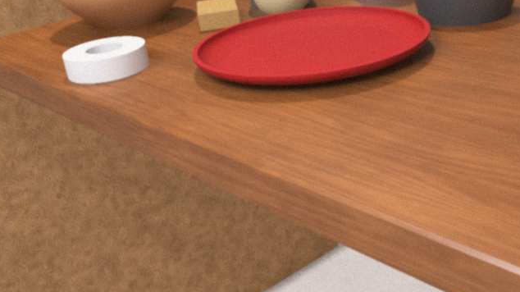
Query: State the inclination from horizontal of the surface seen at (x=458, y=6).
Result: 78°
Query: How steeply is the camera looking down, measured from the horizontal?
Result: 23°
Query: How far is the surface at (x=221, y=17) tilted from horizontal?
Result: 90°
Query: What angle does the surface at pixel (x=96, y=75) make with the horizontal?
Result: 90°
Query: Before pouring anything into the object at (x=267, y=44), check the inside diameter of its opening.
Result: 18.5 centimeters
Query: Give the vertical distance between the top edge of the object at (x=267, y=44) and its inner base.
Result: 1.2 centimeters
